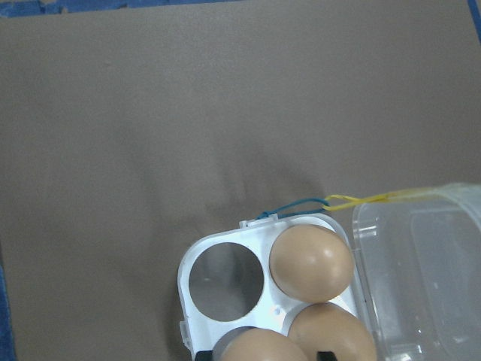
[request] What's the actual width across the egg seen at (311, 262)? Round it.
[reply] 4 cm.
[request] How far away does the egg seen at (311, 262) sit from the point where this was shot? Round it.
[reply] 18 cm.
